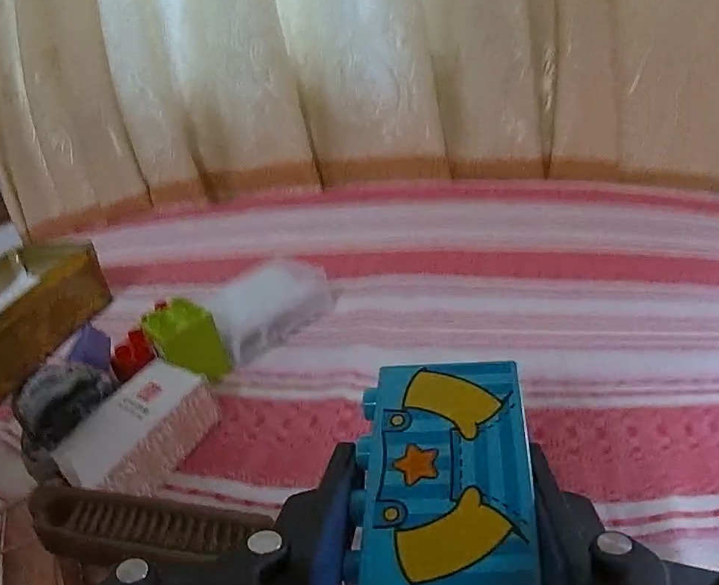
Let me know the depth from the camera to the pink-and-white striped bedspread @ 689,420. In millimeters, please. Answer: 165
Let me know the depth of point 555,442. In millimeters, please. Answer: 172
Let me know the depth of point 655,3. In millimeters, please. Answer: 333
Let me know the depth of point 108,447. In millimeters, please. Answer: 170
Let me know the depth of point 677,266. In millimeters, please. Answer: 289
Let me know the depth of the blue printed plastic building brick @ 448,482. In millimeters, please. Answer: 95
